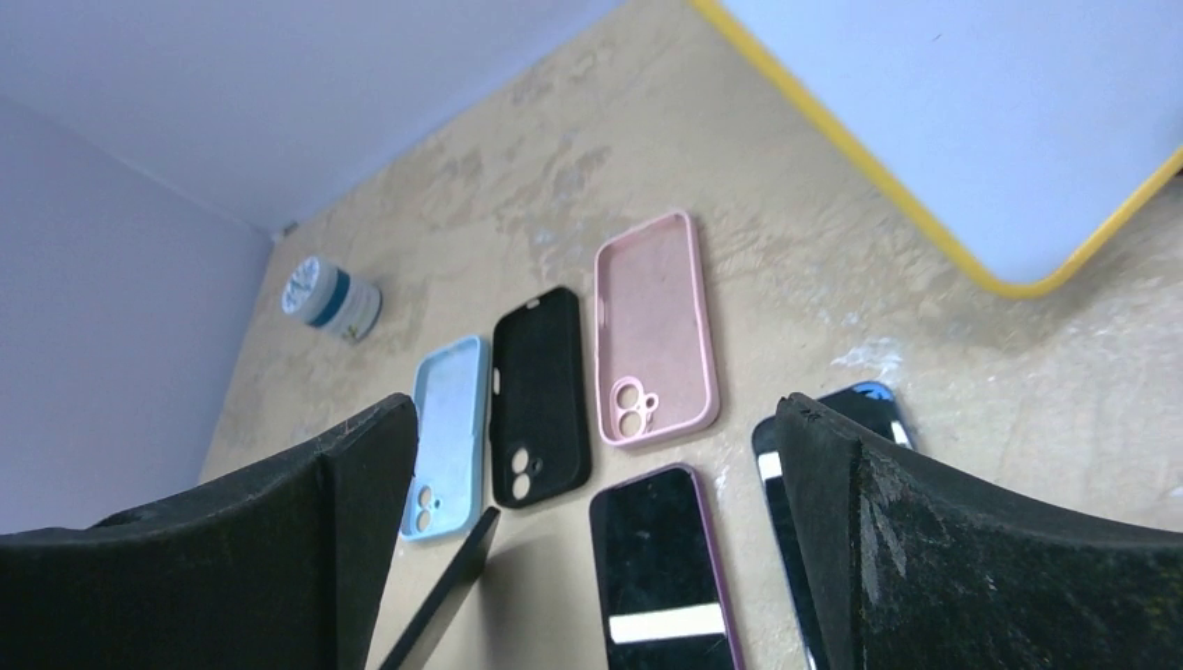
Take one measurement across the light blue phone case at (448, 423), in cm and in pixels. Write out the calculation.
Actual span ≈ 15.3 cm
Endpoints: (438, 536), (457, 340)
Span in pixels = √((457 - 438)² + (536 - 340)²) = 197 px
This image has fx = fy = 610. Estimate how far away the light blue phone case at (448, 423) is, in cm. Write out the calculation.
Depth = focal length × actual span / span in pixels = 610 × 15.3 / 197 = 47.4 cm
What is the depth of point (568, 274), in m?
0.454
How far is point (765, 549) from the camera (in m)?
0.288
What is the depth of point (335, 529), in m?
0.103
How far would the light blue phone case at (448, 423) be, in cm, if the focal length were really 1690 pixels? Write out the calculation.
Depth = focal length × actual span / span in pixels = 1690 × 15.3 / 197 = 131.3 cm
